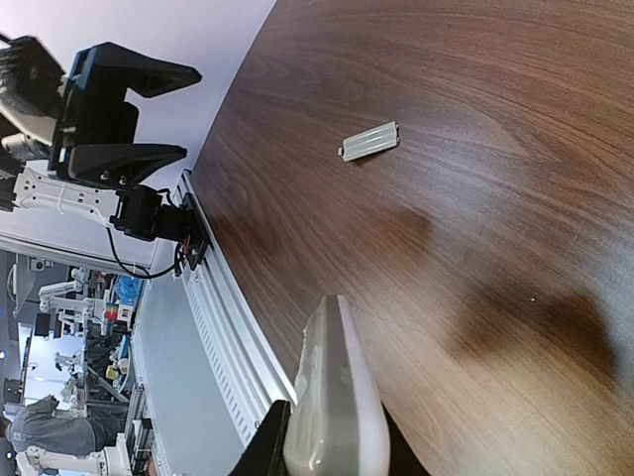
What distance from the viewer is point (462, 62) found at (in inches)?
9.01

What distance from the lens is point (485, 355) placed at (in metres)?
0.177

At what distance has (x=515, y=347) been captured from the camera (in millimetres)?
164

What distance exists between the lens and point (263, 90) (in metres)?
0.503

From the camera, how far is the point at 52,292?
1059mm

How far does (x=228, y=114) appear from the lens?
1.954 ft

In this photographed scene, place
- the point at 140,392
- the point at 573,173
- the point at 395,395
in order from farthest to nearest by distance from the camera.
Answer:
the point at 140,392
the point at 395,395
the point at 573,173

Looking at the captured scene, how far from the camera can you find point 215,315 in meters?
0.448

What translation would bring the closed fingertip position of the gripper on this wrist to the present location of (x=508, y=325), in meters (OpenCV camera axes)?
(0.107, -0.002, 0.078)

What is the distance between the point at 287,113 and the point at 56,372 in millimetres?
4187

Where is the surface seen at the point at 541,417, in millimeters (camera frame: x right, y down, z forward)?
(122, 101, 140)

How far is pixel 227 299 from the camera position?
1.431ft

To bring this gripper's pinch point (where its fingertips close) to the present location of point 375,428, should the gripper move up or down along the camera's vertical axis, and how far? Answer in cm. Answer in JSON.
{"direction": "up", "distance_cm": 1.8}

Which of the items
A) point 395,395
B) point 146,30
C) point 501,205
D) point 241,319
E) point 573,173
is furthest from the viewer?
point 146,30

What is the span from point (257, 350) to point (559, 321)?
303mm

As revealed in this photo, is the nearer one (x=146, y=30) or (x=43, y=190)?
(x=43, y=190)

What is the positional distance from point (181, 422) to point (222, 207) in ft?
1.252

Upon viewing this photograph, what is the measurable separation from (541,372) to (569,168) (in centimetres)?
11.8

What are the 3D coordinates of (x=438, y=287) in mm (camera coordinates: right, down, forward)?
(78, 34, 213)

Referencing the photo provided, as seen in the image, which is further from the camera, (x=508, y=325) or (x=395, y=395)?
(x=395, y=395)

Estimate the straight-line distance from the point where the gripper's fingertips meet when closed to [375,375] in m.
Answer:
0.155

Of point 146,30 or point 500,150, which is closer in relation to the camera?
point 500,150

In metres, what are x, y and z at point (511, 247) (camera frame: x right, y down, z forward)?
(0.114, 0.007, 0.180)

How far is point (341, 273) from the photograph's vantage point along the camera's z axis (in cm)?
28.5

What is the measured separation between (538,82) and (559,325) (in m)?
0.156

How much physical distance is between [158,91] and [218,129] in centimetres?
41.8

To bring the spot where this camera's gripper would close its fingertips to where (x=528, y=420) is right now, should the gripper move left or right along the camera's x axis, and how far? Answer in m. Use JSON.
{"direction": "right", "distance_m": 0.115}
